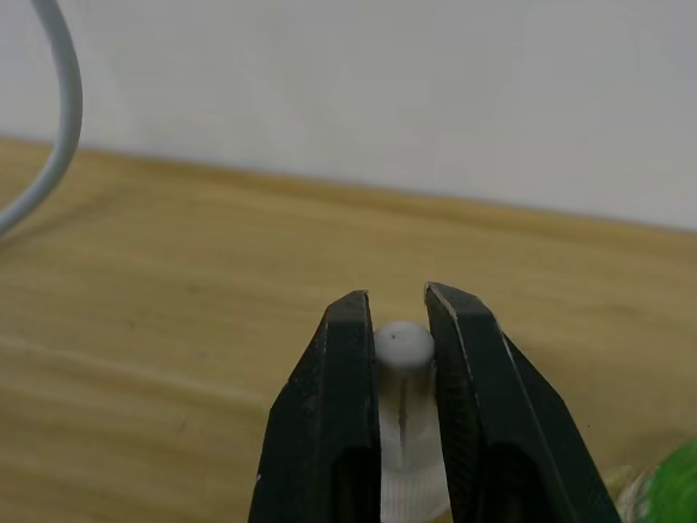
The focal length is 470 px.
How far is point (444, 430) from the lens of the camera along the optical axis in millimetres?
81

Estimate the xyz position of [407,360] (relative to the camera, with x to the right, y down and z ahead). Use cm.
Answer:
(1.1, 1.8, 8.4)

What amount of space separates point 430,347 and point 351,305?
0.055ft

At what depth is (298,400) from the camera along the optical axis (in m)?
0.069

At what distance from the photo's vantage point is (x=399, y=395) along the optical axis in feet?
0.289

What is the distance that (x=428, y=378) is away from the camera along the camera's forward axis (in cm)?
8.7

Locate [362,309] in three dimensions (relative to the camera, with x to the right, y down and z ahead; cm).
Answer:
(0.3, 0.9, 8.6)

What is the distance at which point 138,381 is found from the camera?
13.8cm

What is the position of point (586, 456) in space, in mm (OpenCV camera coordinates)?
(32, 26, 61)

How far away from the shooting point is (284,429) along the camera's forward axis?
6.6 cm

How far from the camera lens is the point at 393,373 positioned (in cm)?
8.5

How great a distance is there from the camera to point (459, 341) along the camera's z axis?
74 mm

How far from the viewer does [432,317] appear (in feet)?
0.300
